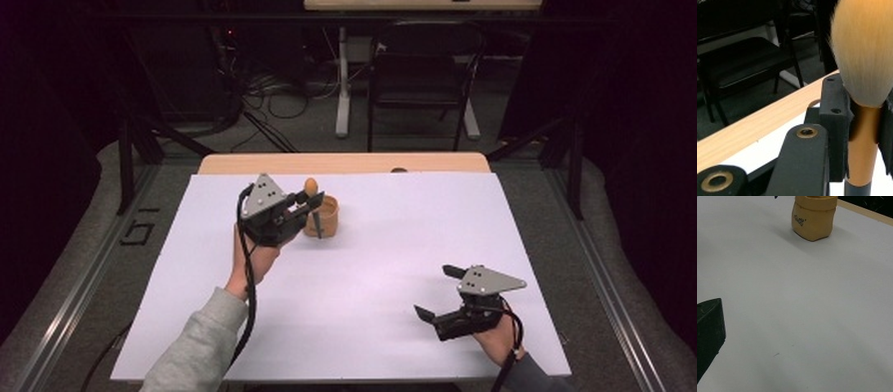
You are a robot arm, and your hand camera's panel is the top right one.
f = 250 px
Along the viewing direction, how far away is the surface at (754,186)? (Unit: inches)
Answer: ~2.8 inches
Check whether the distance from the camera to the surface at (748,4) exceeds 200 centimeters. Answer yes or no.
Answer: No
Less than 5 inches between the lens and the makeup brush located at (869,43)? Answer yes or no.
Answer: Yes
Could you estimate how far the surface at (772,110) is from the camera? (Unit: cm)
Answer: ~51.6 centimeters
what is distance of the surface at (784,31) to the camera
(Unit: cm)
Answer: ~126.4 centimeters
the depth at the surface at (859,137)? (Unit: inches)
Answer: ~3.8 inches
